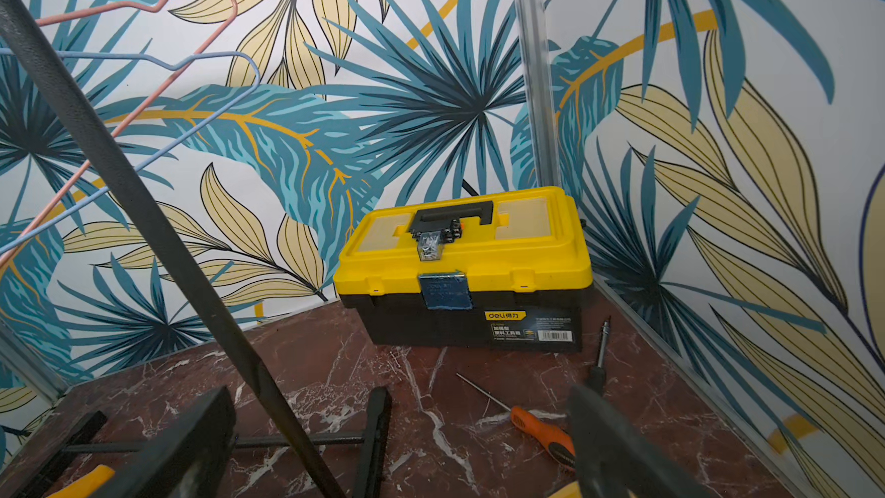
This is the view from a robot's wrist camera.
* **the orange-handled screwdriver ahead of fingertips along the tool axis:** 16.9 cm
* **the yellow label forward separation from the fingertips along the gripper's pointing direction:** 30.6 cm
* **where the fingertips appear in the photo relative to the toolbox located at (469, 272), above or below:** Below
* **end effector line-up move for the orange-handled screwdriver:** Right: 17.2 cm, then down: 28.9 cm
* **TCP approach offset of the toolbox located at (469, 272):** 30.0 cm
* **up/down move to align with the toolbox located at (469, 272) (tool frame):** Down: 17.7 cm
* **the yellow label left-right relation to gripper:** Right
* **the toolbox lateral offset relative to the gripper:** Right: 9.3 cm
